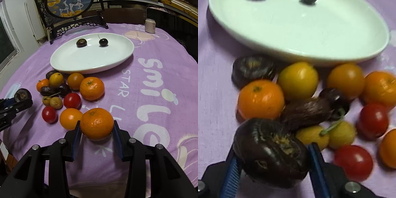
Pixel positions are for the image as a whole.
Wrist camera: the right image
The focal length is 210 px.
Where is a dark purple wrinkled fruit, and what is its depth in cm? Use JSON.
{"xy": [271, 158], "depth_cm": 9.5}
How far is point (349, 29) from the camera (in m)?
0.29
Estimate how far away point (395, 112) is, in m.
0.20
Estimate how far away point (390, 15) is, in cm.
37.5
